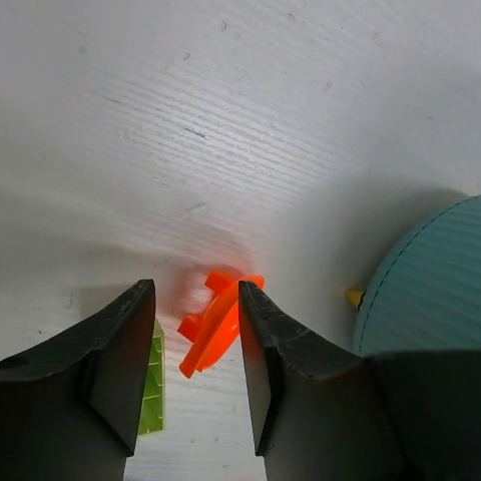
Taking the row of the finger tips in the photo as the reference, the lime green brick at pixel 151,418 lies below it.
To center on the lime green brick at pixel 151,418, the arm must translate left.
